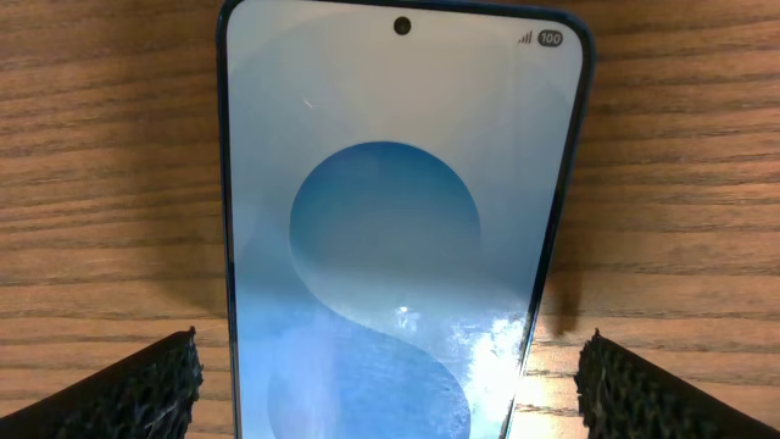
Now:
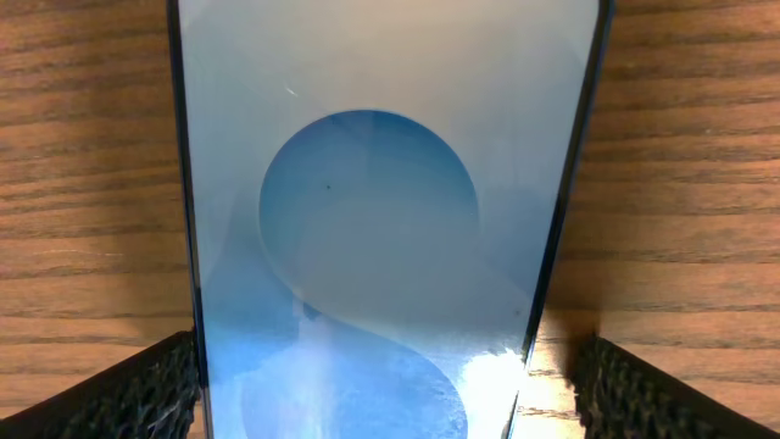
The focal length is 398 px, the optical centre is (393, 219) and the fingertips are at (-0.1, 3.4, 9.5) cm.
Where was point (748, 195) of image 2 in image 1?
[719, 215]
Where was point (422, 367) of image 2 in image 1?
[429, 365]
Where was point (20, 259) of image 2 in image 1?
[75, 266]
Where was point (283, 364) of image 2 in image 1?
[304, 362]
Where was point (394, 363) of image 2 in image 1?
[404, 361]
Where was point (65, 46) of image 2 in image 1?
[125, 85]
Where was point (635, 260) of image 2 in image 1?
[620, 271]
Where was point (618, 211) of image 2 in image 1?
[604, 228]
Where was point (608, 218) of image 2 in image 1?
[595, 235]
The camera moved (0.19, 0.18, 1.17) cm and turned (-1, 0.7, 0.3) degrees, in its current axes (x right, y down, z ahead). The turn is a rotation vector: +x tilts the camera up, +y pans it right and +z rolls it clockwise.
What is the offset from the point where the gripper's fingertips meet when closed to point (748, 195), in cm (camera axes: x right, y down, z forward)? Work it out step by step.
In image 1: (719, 215)
Lens distortion: small
With the camera's turn undone = (719, 215) rotated by (1, -0.7, -0.3) degrees = (711, 206)
Disparity in x = 711 - 748 = -37 px
Pixels from centre = 711 - 393 = 318 px
Depth = (focal length · move right - pixels from centre · move ahead) / disparity = (398 · 0.19 - 318 · 1.17) / (-37) = (75.62 - 372.06) / (-37) = -296.44 / (-37) = 8.0 cm
Right of the camera ≈ 7.3 cm
Down from the camera ≈ -0.5 cm
Offset = (right, down, depth) - fingertips = (7.3, -0.5, 8.0) - (-0.1, 3.4, 9.5) = (7.4, -3.9, -1.5) cm
If I closed now, would that point be between the fingertips? no
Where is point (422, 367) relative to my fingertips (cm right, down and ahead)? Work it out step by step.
In image 1: (429, 365)
Lens distortion: small
With the camera's turn undone = (429, 365) rotated by (1, -0.7, -0.3) degrees = (425, 357)
Disparity in y = 357 - 367 = -10 px
Pixels from centre = 357 - 219 = 138 px
Depth = (focal length · move down - pixels from centre · move ahead) / disparity = (398 · 0.18 - 138 · 1.17) / (-10) = (71.64 - 161.46) / (-10) = -89.82 / (-10) = 9.0 cm
Right of the camera = (x - centre x) · depth / focal length = (422 - 393) · 9.0 / 398 = 0.7 cm
Down from the camera = (y - centre y) · depth / focal length = (367 - 219) · 9.0 / 398 = 3.3 cm
Offset = (right, down, depth) - fingertips = (0.7, 3.3, 9.0) - (-0.1, 3.4, 9.5) = (0.8, -0.1, -0.5) cm
If I closed now, would that point be between the fingertips? yes
